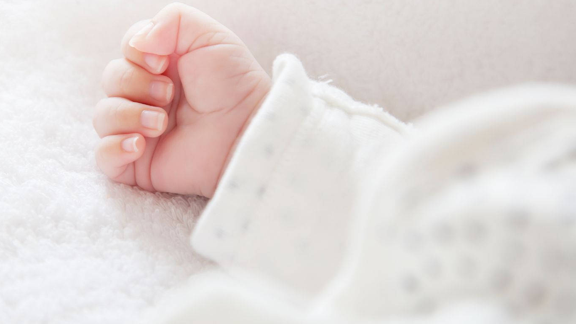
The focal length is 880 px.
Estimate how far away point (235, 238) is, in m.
0.239
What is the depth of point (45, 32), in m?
0.297
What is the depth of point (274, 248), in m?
0.236
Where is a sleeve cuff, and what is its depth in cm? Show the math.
Location: (294, 180)
Endpoints: (249, 271), (339, 90)
Span in the image = √((339 - 249)² + (271 - 90)²) = 202 px
True span ≈ 5.5 cm
Depth = focal length · true span / span in the image = 880 · 5.5 / 202 = 24.0 cm
